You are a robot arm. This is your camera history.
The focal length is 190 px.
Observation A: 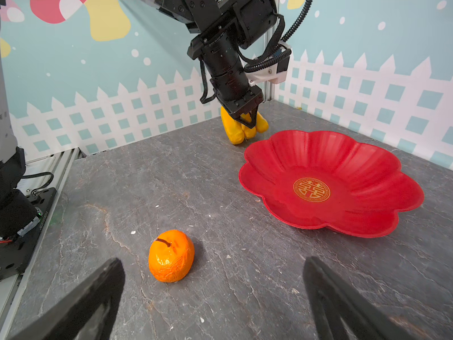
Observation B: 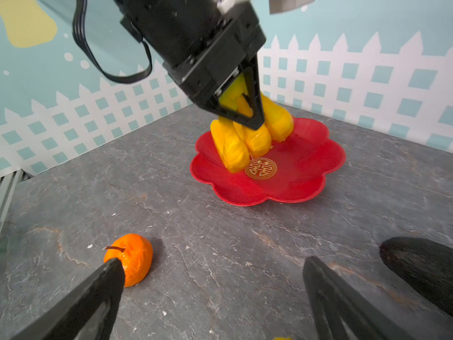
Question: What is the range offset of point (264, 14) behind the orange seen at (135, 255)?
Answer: 28.9 cm

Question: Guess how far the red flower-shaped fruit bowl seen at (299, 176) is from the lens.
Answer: 34.0 cm

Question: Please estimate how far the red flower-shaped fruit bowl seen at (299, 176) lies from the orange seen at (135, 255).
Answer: 27.7 cm

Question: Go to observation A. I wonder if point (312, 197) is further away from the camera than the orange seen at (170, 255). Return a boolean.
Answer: true

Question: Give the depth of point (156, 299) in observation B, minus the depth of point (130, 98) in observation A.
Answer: -34.9 cm

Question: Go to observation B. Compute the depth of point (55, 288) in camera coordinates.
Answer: 25.7 cm

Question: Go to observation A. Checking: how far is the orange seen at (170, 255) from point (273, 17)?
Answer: 36.5 cm

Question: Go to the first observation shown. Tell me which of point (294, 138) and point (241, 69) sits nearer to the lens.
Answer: point (241, 69)

